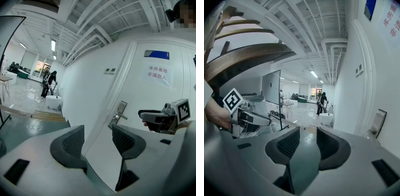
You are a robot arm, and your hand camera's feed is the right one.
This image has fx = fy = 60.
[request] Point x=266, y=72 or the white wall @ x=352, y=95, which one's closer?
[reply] The white wall @ x=352, y=95.
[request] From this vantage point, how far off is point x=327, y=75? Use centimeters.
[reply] 348.4 cm.
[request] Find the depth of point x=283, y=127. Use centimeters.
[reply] 180.2 cm.
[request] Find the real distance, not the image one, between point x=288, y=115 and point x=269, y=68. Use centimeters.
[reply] 257.6 cm.
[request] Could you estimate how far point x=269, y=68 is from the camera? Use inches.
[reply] 87.4 in.
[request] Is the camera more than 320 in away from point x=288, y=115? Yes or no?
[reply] No.
